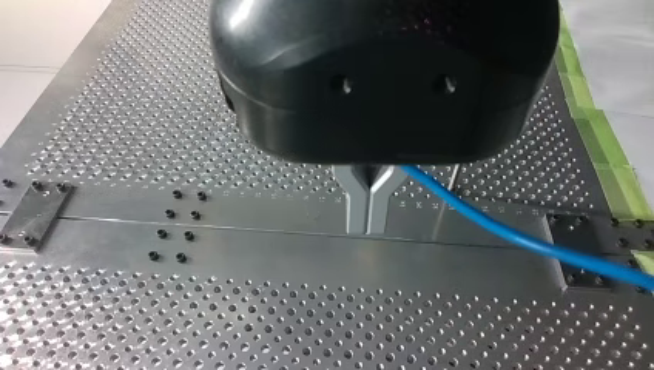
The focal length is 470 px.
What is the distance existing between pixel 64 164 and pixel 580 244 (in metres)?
0.640

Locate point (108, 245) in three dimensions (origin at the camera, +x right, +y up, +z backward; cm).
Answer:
(-24.9, -5.2, -52.5)

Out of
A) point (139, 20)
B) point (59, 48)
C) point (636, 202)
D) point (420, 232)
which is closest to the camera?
point (420, 232)

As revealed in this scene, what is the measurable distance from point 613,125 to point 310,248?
0.485 meters

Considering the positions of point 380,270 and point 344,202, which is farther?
point 344,202

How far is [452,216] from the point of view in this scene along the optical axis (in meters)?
0.564

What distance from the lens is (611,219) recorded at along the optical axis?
1.854 feet

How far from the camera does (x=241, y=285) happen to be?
0.496 meters

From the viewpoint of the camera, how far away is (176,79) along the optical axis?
0.730m

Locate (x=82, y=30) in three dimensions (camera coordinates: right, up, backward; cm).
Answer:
(-43.6, 29.6, -82.1)

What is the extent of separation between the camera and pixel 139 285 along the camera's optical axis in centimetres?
49.7

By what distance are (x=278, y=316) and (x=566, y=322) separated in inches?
11.51

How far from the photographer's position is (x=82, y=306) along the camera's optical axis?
478 mm

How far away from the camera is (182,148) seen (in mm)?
629

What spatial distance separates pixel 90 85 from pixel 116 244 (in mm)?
318

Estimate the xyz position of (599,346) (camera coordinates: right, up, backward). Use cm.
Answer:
(26.2, -14.4, -46.2)

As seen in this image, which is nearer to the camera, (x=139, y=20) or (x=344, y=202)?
(x=344, y=202)

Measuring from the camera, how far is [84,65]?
0.746 m

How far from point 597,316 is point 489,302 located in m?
0.109

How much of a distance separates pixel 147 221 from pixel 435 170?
363 mm

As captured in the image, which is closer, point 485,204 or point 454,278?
point 454,278

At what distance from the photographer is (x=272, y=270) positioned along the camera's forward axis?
50.9cm

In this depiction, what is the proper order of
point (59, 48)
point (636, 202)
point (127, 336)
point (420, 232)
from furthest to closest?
point (59, 48) → point (636, 202) → point (420, 232) → point (127, 336)
